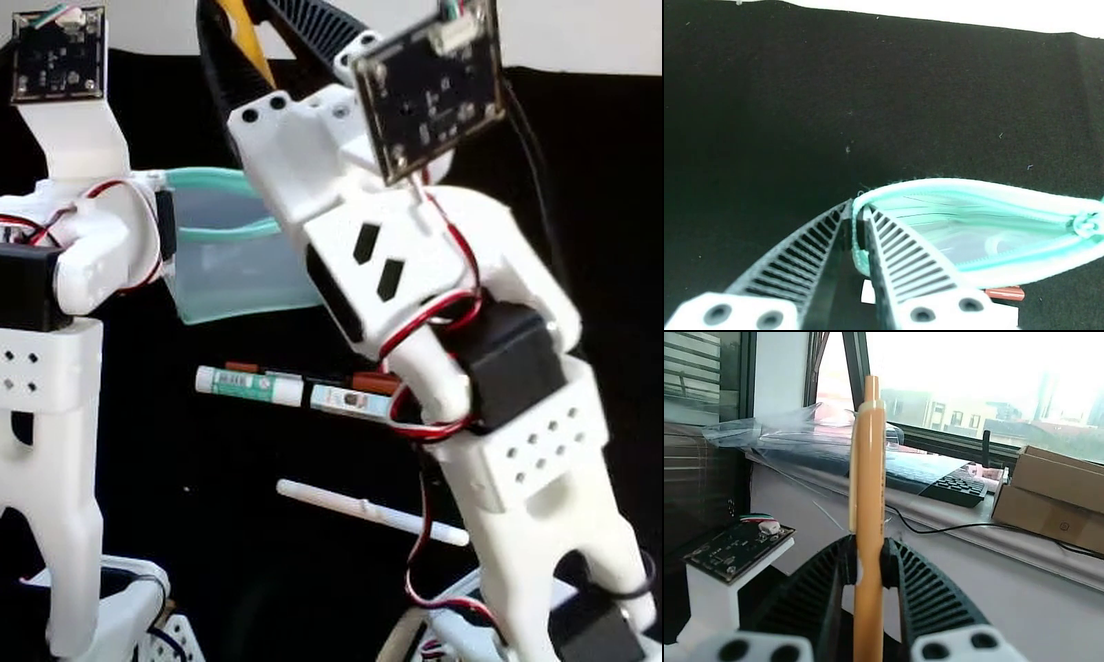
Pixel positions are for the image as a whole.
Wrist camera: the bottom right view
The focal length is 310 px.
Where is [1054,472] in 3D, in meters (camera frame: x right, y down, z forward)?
(0.198, -0.024, 0.360)

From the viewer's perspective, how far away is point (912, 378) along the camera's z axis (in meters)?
0.826

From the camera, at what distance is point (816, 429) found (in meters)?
0.619

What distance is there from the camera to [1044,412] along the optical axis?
2.356 ft

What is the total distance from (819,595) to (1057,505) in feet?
1.175

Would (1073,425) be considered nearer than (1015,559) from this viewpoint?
No

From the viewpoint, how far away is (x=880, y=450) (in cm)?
13.0

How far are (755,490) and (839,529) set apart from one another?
8.20 inches

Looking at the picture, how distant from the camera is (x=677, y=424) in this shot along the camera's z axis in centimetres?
52.7

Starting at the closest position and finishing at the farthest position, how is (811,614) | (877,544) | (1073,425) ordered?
(811,614) → (877,544) → (1073,425)

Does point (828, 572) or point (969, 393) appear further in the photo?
point (969, 393)

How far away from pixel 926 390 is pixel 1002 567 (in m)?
0.544

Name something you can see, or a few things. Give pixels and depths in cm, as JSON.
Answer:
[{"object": "orange pen", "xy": [868, 469], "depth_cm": 12.9}]

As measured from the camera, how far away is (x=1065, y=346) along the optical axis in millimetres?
668

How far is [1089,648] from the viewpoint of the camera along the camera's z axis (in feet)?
1.283

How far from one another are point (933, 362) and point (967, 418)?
16.5 centimetres

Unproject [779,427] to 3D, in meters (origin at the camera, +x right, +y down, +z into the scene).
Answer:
(-0.191, -0.121, 0.579)

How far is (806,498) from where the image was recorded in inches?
22.23
